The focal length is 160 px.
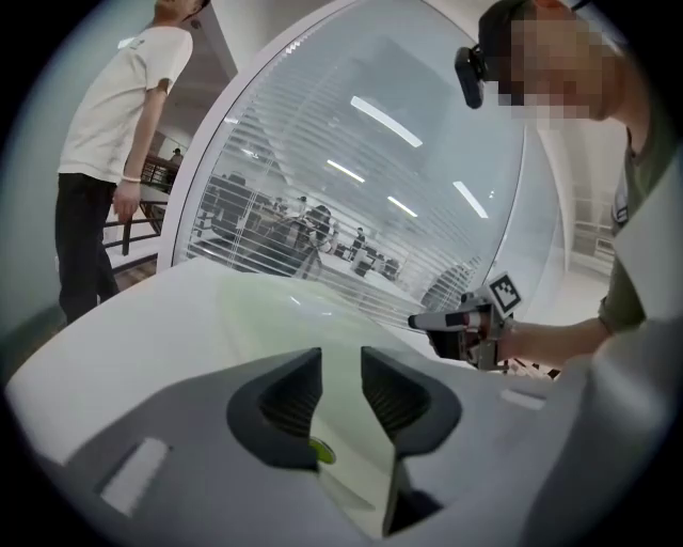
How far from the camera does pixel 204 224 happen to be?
324 mm

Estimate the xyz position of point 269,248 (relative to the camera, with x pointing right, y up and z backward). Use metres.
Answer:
(-0.188, 0.055, -0.392)

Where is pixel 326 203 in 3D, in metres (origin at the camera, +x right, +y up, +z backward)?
(-0.042, 0.169, -0.392)

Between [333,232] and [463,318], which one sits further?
[333,232]

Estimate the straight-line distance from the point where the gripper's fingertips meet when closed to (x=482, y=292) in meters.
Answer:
0.25

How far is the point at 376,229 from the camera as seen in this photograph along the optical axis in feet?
1.45

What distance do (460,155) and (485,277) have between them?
516mm

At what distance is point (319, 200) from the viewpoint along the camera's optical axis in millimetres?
385

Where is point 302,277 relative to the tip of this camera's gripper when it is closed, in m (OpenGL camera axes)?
(-0.118, 0.033, -0.325)

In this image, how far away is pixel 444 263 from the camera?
0.53 m

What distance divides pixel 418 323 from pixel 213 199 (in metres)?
0.51

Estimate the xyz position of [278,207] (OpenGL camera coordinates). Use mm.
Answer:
(-159, 153, -367)

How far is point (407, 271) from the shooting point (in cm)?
50.6

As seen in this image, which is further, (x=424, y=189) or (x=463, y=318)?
(x=424, y=189)

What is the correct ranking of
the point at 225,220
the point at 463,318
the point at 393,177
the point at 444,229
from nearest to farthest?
the point at 463,318, the point at 225,220, the point at 393,177, the point at 444,229

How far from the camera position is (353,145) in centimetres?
35.4

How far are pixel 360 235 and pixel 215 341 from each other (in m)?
0.39

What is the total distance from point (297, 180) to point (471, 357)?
51.4 centimetres

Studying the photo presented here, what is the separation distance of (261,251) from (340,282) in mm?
232

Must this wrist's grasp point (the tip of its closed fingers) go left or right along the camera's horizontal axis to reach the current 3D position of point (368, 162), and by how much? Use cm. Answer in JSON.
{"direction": "right", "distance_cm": 6.1}

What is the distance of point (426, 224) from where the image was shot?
46.9 cm

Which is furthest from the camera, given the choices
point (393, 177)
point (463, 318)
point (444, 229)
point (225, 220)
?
point (444, 229)

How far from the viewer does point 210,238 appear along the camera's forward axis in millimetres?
340

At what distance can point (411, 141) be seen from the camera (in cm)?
37.5

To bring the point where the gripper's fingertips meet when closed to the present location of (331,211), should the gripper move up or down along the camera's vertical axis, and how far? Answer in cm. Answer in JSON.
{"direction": "up", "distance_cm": 20.6}

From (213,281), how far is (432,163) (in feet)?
2.12

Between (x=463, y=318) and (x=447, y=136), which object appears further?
(x=447, y=136)
